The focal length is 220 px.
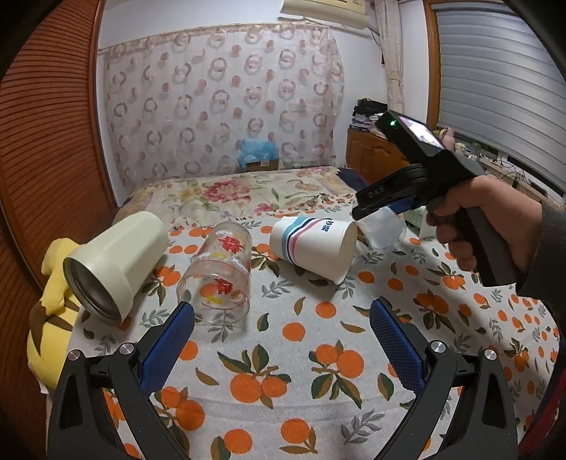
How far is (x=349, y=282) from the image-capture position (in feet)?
0.79

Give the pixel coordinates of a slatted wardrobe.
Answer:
(46, 142)

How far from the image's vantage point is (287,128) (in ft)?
6.32

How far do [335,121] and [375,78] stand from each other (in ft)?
2.57

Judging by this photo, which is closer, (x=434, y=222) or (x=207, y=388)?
(x=207, y=388)

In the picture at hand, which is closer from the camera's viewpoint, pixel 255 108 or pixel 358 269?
pixel 358 269

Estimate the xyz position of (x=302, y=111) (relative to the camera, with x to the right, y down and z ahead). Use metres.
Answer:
(0.195, -1.258, 1.847)

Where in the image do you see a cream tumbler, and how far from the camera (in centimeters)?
(113, 264), 16.0 centimeters

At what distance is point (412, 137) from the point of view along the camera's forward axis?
171mm

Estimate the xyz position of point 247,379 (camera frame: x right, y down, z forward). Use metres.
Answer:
(-0.029, 0.113, 0.150)

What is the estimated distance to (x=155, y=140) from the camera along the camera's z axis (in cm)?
161.8

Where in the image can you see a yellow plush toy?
(53, 318)

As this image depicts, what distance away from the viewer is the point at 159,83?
4.334 ft

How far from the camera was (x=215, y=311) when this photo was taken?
0.646 feet

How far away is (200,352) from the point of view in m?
0.17

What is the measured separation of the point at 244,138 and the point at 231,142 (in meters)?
0.12

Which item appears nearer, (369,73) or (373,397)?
(373,397)

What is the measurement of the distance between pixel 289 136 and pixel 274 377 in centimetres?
214.7

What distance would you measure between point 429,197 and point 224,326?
0.24 m

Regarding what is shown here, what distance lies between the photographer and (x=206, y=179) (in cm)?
129.5

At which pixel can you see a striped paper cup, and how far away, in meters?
(313,246), 0.218 meters
